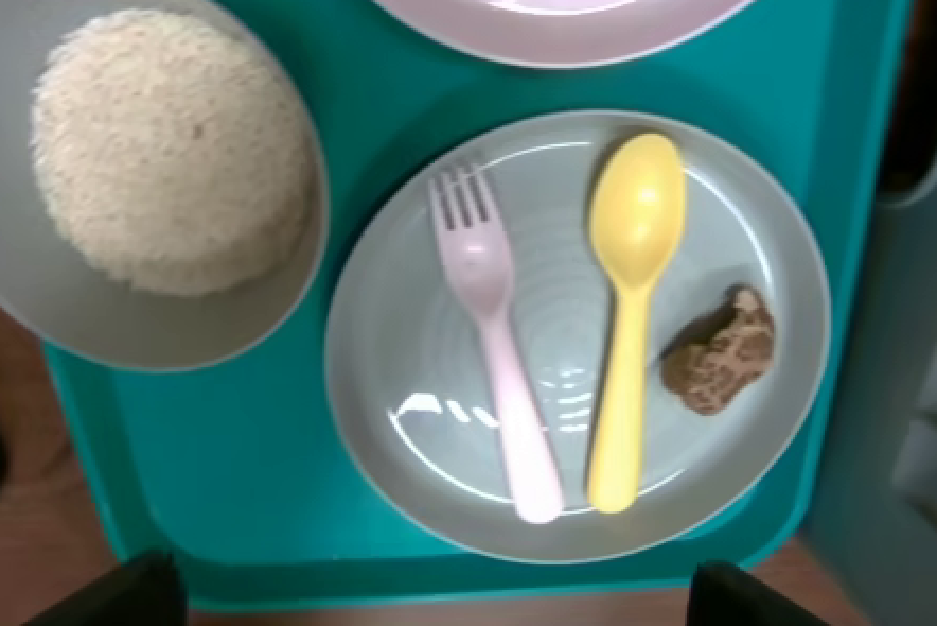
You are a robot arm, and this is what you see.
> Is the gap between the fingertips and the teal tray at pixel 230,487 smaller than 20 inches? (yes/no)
Yes
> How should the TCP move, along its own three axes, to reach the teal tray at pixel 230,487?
The TCP reaches the teal tray at pixel 230,487 after a tool-frame translation of 91 millimetres to the left, 119 millimetres down and 174 millimetres forward.
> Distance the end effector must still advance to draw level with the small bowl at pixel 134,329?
146 millimetres or so.
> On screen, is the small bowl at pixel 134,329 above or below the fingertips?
In the image, the small bowl at pixel 134,329 is above the fingertips.
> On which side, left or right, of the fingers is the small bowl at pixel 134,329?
Left, as far as I can tell.
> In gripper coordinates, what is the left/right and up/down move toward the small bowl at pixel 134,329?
It's 105 millimetres to the left and 29 millimetres down in the gripper's frame.
